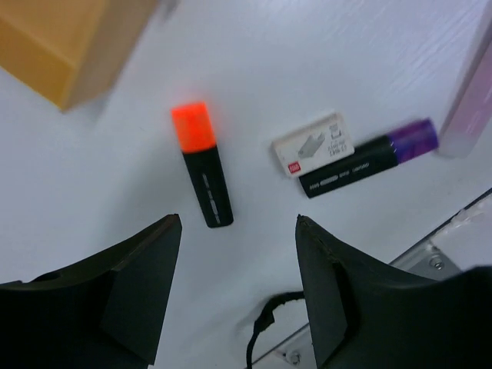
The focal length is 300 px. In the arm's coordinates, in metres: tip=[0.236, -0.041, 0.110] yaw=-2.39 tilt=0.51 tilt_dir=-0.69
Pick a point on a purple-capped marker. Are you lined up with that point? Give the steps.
Purple-capped marker: pixel (369, 157)
Where the gripper would land: (248, 162)
Offset right in the image ≈ 0.091 m
Offset up in the image ≈ 0.008 m
Image right, in the arm's axes = (cos(yaw), sin(yaw)) = (cos(-2.39), sin(-2.39)) = (-0.731, -0.683)
Image up, in the arm's axes = (-sin(yaw), cos(yaw)) = (0.683, -0.731)
Move = offset right × image right + offset up × image up = 0.091 × (-0.731, -0.683) + 0.008 × (0.683, -0.731) = (-0.061, -0.068) m
Target = tip + move = (0.236, -0.041) + (-0.061, -0.068) = (0.175, -0.109) m
Distance to move = √((-0.061)² + (-0.068)²) = 0.091 m
Lined up (within 0.02 m)? 0.091 ≥ 0.02, so no
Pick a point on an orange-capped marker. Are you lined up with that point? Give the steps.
Orange-capped marker: pixel (202, 165)
Where the gripper would land: (248, 162)
Offset right in the image ≈ -0.035 m
Offset up in the image ≈ 0.002 m
Image right, in the arm's axes = (cos(yaw), sin(yaw)) = (cos(-2.39), sin(-2.39)) = (-0.731, -0.683)
Image up, in the arm's axes = (-sin(yaw), cos(yaw)) = (0.683, -0.731)
Move = offset right × image right + offset up × image up = -0.035 × (-0.731, -0.683) + 0.002 × (0.683, -0.731) = (0.027, 0.022) m
Target = tip + move = (0.236, -0.041) + (0.027, 0.022) = (0.263, -0.019) m
Distance to move = √(0.027² + 0.022²) = 0.035 m
Lined up (within 0.02 m)? 0.035 ≥ 0.02, so no
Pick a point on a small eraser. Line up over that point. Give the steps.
Small eraser: pixel (311, 144)
Where the gripper would land: (248, 162)
Offset right in the image ≈ 0.047 m
Offset up in the image ≈ 0.019 m
Image right, in the arm's axes = (cos(yaw), sin(yaw)) = (cos(-2.39), sin(-2.39)) = (-0.731, -0.683)
Image up, in the arm's axes = (-sin(yaw), cos(yaw)) = (0.683, -0.731)
Move = offset right × image right + offset up × image up = 0.047 × (-0.731, -0.683) + 0.019 × (0.683, -0.731) = (-0.021, -0.046) m
Target = tip + move = (0.236, -0.041) + (-0.021, -0.046) = (0.215, -0.087) m
Distance to move = √((-0.021)² + (-0.046)²) = 0.051 m
Lined up before the move (within 0.02 m)? 0.051 ≥ 0.02, so no
